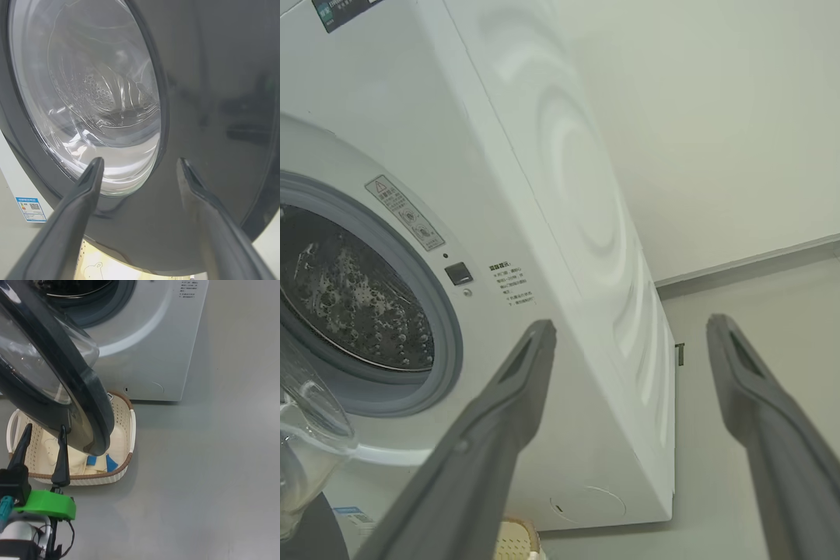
Say how far pixel (710, 183) is from the machine @ (630, 327). [inches] Round it. Reply in plain English. I'd say 20 inches.
The machine @ (630, 327) — depth (inches)? Round it. Reply in plain English. 22 inches, roughly.
the depth at pixel (447, 288) (inches)? Round it. Reply in plain English. Looks like 17 inches.
Check: pixel (789, 210) nearer than 20 inches to camera? no
